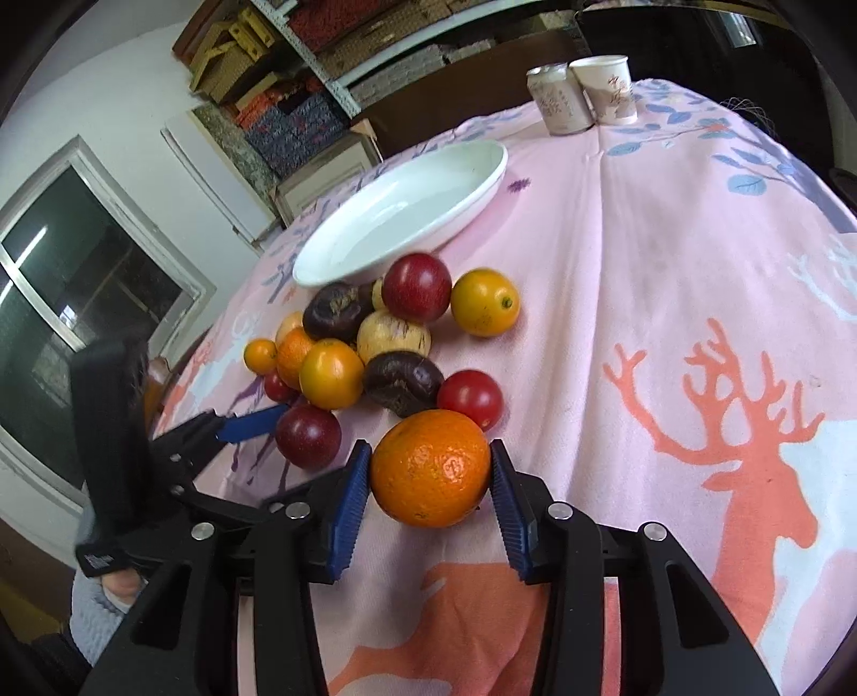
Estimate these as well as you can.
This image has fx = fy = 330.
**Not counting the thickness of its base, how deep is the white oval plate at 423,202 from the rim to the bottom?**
roughly 1.2 inches

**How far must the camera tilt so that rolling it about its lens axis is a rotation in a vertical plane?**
roughly 40 degrees

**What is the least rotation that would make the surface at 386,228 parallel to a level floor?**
roughly 2 degrees

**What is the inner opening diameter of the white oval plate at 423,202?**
roughly 9.7 inches

